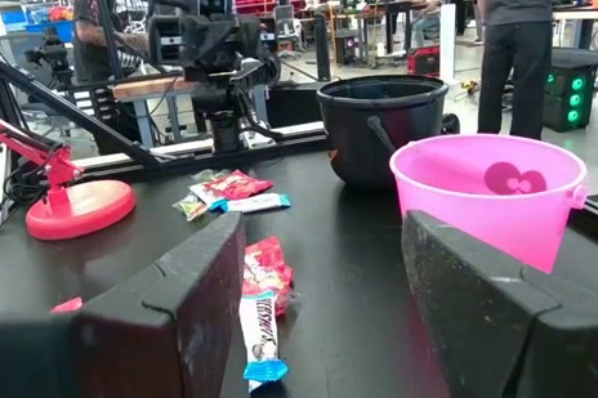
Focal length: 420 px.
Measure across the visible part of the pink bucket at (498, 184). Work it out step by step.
Actual size ≈ 14.2 cm
Edges: (400, 149), (568, 216)
Apparent size = sqrt((568 - 400)^2 + (216 - 149)^2) = 181 px
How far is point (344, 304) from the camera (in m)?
0.371
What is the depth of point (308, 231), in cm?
50.0
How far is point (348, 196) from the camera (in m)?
0.576
